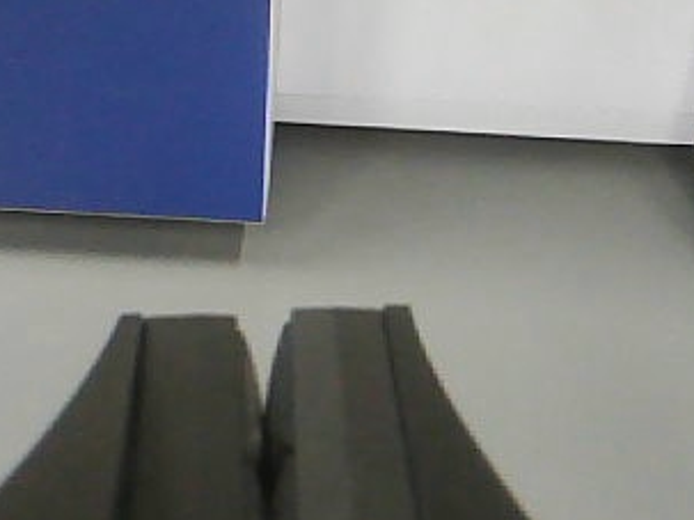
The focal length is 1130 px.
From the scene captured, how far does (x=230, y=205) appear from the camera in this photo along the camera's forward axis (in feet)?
4.751

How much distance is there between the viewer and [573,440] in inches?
51.94

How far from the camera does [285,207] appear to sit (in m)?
1.617

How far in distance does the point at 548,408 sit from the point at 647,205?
46.4cm

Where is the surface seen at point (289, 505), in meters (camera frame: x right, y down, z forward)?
(-0.005, 0.019, 0.090)

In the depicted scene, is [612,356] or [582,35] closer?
[612,356]

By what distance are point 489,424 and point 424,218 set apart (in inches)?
14.93

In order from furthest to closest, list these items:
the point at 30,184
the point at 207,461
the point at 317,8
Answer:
1. the point at 317,8
2. the point at 30,184
3. the point at 207,461

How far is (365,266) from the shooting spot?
1528 millimetres

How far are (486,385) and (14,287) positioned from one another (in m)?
0.601

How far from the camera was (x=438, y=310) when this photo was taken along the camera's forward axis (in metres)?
1.472

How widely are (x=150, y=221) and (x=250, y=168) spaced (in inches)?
8.70

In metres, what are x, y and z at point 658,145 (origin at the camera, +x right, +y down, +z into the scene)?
(0.486, -0.182, 1.808)

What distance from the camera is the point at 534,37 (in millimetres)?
1674

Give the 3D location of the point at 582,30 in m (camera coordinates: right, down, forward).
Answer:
(0.348, -0.338, 1.668)

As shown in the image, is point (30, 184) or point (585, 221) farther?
point (585, 221)

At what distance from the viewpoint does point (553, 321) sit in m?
1.472

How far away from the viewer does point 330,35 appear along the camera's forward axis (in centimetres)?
167.4

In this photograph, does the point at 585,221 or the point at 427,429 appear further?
the point at 585,221

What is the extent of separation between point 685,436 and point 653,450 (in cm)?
4.7

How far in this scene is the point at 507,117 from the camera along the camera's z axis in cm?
176.1

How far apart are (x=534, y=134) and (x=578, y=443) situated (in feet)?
2.006

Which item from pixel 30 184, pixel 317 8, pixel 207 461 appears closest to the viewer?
pixel 207 461
